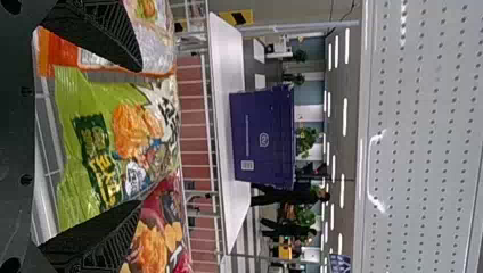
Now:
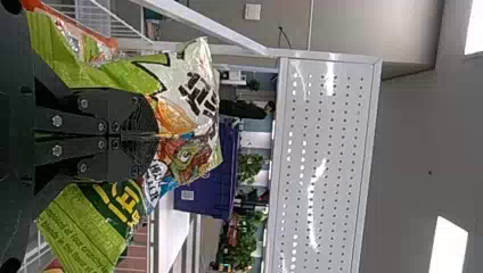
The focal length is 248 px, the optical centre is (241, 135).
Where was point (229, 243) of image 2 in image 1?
[287, 218]
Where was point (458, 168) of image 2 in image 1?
out of view
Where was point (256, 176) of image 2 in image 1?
[311, 150]
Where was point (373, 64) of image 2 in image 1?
out of view
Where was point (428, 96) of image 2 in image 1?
out of view
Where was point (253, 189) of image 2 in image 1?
[307, 163]
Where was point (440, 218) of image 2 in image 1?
out of view
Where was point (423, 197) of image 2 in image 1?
out of view
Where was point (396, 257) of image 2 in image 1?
out of view
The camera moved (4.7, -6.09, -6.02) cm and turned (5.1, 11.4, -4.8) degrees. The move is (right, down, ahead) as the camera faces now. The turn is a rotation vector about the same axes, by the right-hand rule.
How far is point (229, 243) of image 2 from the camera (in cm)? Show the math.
Same point in image 1: (287, 218)
Lens distortion: small
With the camera's turn undone = (287, 218) rotated by (-5.1, -11.4, 4.8) degrees = (230, 244)
Shift in x = 230 - 229 = 1 px, too small to triangulate
Depth by eye ≈ 817.4 cm
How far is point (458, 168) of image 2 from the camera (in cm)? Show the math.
Same point in image 1: out of view, so can't triangulate
Depth by eye ≈ 166.4 cm
